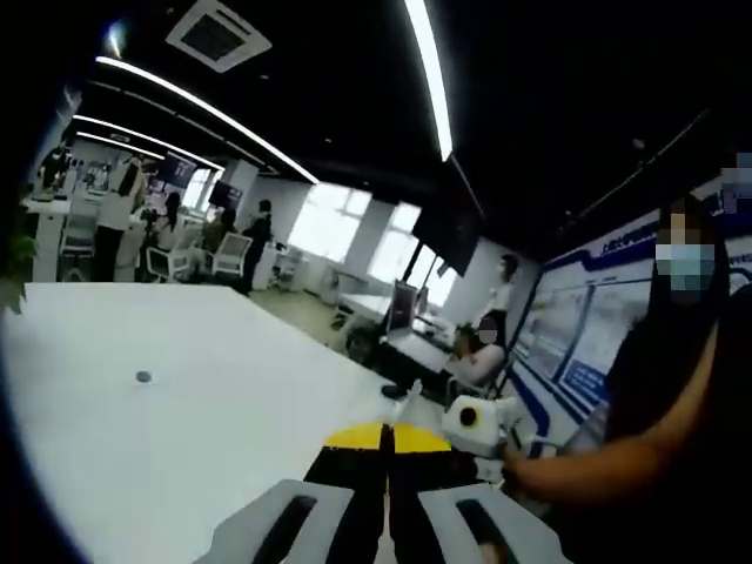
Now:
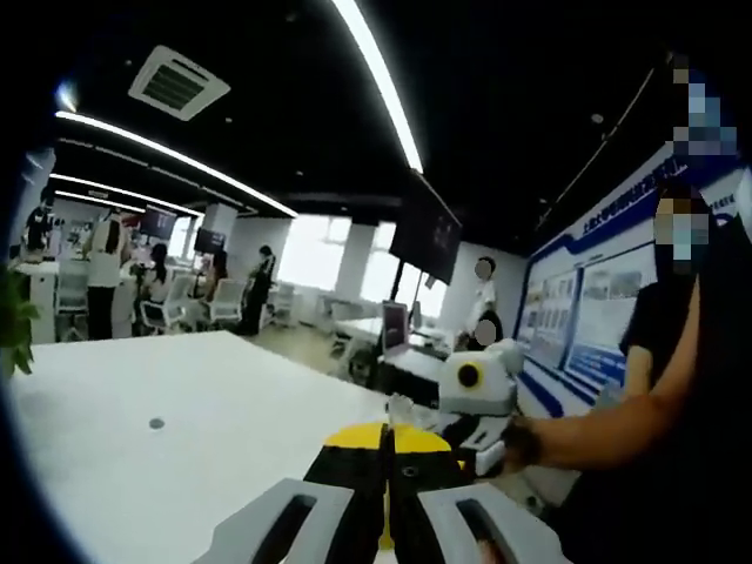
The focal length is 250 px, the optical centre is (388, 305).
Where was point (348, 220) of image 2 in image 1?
[368, 195]
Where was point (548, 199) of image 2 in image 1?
[572, 211]
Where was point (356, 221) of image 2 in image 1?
[376, 197]
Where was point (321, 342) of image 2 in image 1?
[322, 312]
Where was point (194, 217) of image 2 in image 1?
[214, 171]
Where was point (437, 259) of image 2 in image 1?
[456, 249]
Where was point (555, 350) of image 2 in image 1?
[552, 362]
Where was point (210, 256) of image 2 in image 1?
[222, 209]
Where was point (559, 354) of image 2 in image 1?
[556, 366]
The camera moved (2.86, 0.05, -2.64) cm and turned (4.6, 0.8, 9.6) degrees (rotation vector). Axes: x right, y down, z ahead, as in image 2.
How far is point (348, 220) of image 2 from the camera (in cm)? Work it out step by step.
In image 1: (368, 195)
Lens distortion: too large to triangulate
Estimated depth: about 500.7 cm
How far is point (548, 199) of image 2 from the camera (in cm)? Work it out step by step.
In image 1: (572, 211)
Lens distortion: too large to triangulate
Estimated depth: about 270.5 cm
